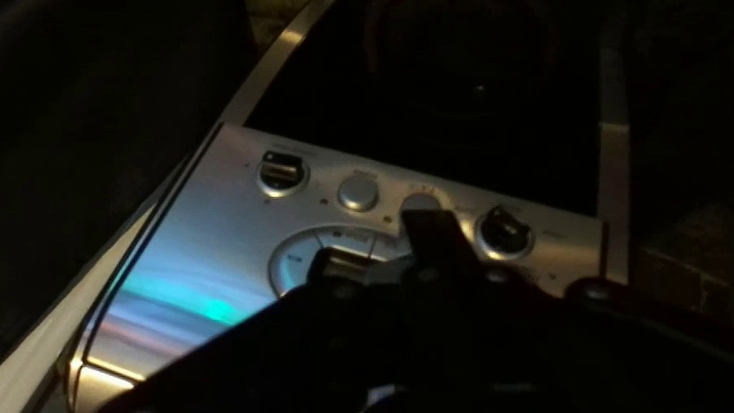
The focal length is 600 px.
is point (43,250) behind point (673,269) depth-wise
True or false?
False
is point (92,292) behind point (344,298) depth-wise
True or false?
True
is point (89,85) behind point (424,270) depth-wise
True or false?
True
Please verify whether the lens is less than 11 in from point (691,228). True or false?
False
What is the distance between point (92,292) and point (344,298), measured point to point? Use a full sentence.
Measured in 3D, the distance from point (92,292) to point (344,298) is 13.7 in.
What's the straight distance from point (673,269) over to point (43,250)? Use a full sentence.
The distance from point (673,269) to point (43,250) is 20.8 in.
